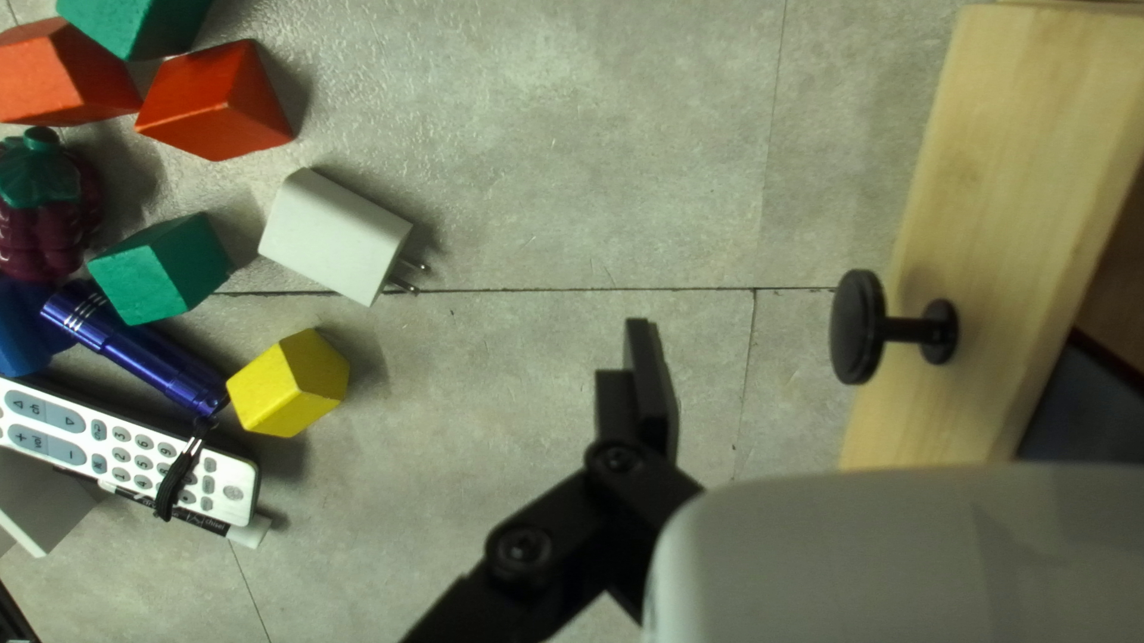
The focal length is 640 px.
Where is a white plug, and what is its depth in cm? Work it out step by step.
Position in the image: (333, 233)
Endpoints: (325, 286), (367, 201)
Span in pixels = √((367 - 325)² + (286 - 201)²) = 95 px
Actual span ≈ 4.2 cm
Depth = focal length · actual span / span in pixels = 640 · 4.2 / 95 = 28.3 cm
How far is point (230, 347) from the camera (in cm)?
32.7
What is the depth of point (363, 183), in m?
0.281
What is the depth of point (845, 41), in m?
0.245
